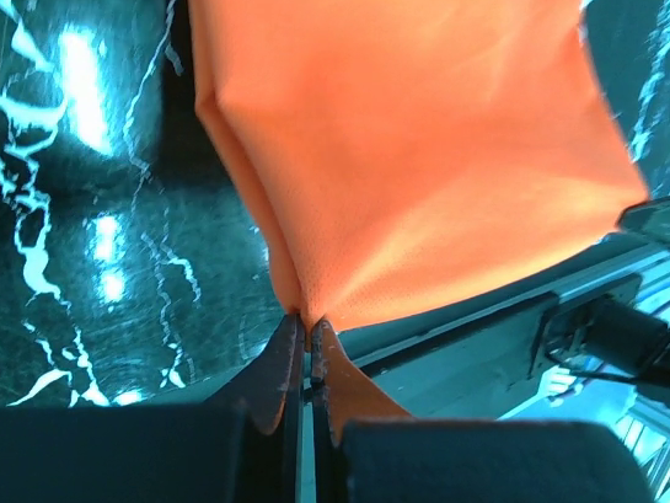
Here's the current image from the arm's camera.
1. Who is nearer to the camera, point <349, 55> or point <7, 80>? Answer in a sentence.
The nearer one is point <7, 80>.
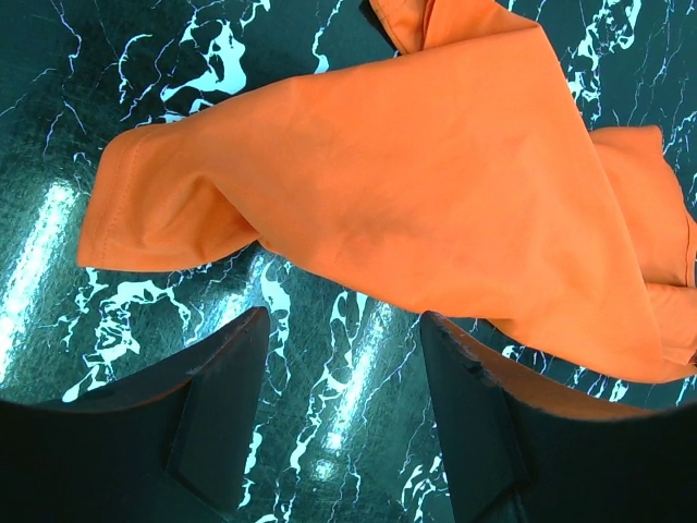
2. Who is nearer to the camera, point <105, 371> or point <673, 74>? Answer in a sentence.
The nearer one is point <105, 371>.
